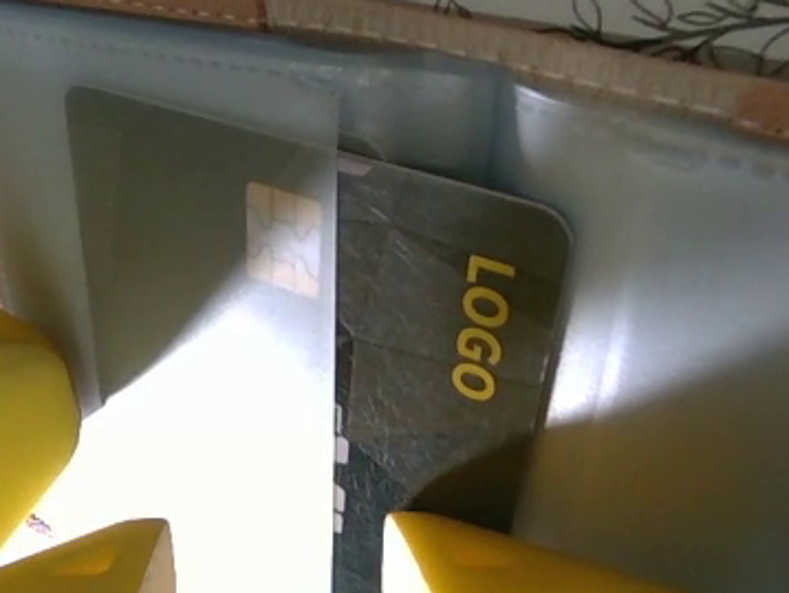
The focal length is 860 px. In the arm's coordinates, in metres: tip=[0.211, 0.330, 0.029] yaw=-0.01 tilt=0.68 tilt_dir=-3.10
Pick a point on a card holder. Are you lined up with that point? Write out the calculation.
Card holder: at (618, 65)
Going straight down, the gripper lands at: (344, 493)
Offset right in the image ≈ 0.022 m
Offset up in the image ≈ 0.055 m
Image right, in the arm's axes = (cos(yaw), sin(yaw)) = (cos(-0.01), sin(-0.01)) = (1.000, -0.010)
Image up, in the arm's axes = (-sin(yaw), cos(yaw)) = (0.010, 1.000)
Move = offset right × image right + offset up × image up = 0.022 × (1.000, -0.010) + 0.055 × (0.010, 1.000) = (0.023, 0.055) m
New position = tip + move = (0.211, 0.330) + (0.023, 0.055) = (0.234, 0.385) m
Distance to move = √(0.023² + 0.055²) = 0.060 m
Lined up (within 0.02 m)? 0.060 ≥ 0.02, so no
